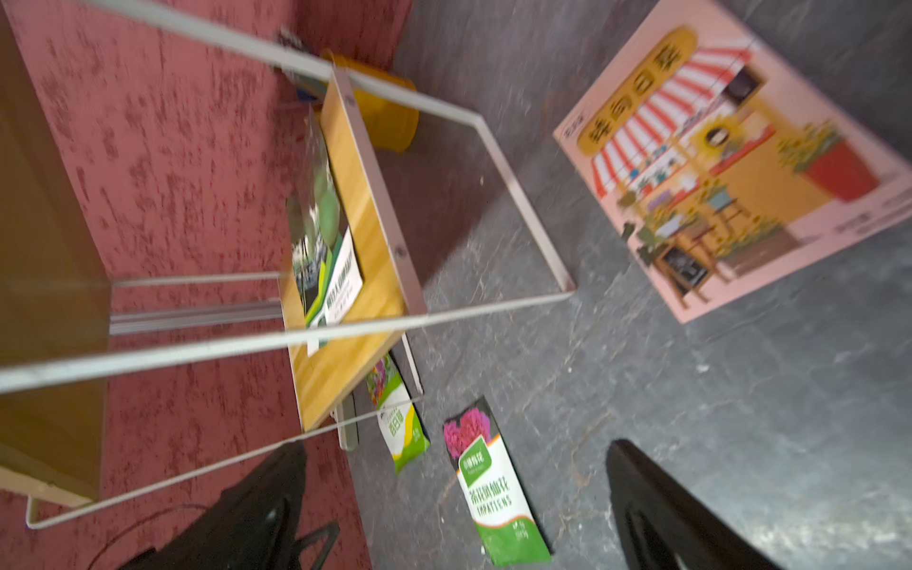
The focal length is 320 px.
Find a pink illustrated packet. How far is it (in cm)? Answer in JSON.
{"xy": [740, 163], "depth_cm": 18.4}
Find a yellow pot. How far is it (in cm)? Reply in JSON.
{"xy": [390, 124], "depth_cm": 42.6}
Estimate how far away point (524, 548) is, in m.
0.323
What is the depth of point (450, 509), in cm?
42.7
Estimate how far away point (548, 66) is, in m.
0.282
